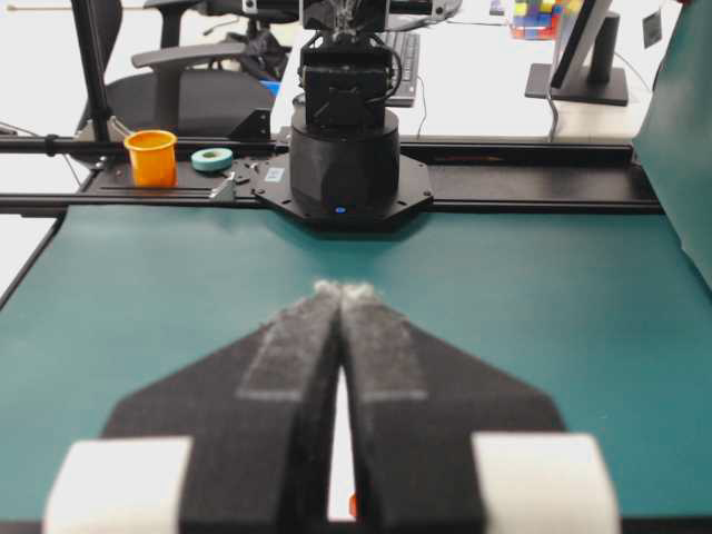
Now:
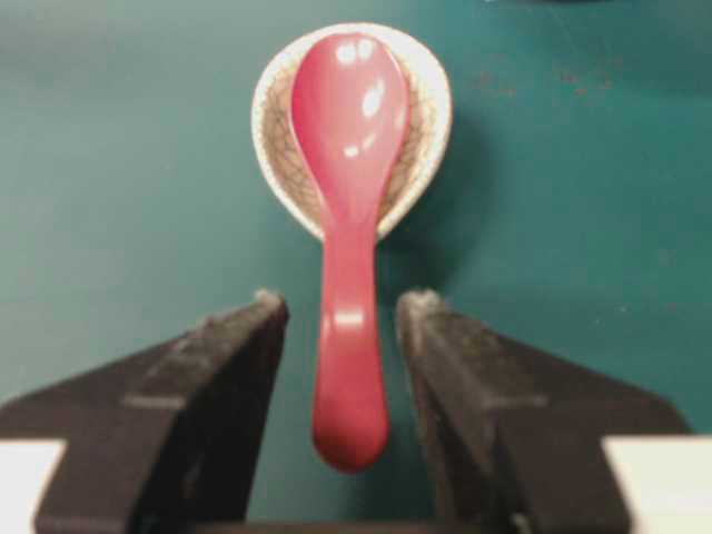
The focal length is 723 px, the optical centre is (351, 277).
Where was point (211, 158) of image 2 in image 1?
out of view
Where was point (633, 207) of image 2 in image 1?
out of view
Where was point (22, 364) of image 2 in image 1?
out of view
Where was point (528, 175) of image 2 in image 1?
out of view
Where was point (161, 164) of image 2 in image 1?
out of view
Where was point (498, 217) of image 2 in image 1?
out of view
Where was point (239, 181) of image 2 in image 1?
out of view
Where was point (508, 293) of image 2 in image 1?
out of view
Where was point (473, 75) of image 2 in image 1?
out of view
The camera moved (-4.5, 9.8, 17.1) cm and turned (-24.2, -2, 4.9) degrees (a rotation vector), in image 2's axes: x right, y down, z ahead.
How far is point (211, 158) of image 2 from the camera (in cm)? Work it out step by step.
Match in image 1: out of view, so can't triangulate
Depth by eye ~ 25.4 cm
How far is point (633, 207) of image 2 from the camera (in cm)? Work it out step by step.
Match in image 1: out of view, so can't triangulate
Depth by eye ~ 22.5 cm
